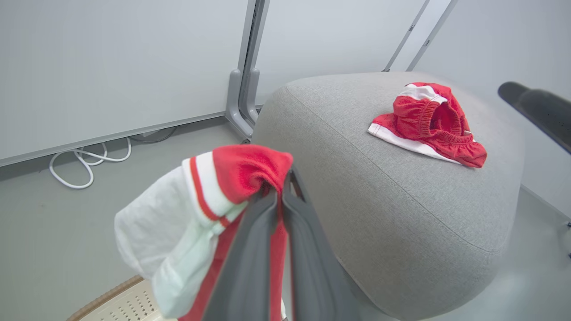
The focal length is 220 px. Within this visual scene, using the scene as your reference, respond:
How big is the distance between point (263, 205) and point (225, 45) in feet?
2.23

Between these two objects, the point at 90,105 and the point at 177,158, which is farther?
the point at 177,158

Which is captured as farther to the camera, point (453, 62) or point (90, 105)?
point (453, 62)

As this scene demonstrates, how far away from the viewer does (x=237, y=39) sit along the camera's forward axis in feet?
2.12

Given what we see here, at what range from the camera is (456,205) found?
33.3 cm

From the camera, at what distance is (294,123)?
474 mm

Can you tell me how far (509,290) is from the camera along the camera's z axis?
0.65 meters

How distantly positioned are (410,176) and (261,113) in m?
0.37

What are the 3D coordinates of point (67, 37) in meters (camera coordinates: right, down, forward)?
(-0.433, -0.233, 0.399)

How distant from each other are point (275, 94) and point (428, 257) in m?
0.45

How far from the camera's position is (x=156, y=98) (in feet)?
1.98

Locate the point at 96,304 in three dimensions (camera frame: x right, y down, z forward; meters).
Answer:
(-0.260, 0.205, 0.279)

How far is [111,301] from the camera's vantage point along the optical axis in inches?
11.72

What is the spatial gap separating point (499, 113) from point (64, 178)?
1.44 meters

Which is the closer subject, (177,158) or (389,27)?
(177,158)

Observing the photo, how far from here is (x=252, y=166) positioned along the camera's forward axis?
88 millimetres

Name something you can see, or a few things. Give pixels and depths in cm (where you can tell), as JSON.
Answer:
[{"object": "grey seat", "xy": [401, 201], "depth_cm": 34.7}, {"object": "jersey", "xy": [241, 169]}]

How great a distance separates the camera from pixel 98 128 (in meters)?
0.55
